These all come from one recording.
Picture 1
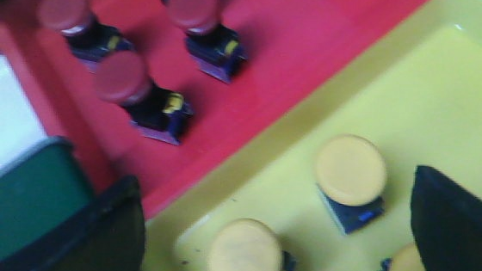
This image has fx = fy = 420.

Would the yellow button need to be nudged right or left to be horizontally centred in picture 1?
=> left
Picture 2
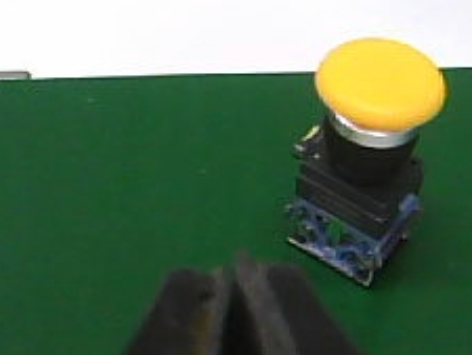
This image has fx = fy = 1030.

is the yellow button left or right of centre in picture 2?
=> right
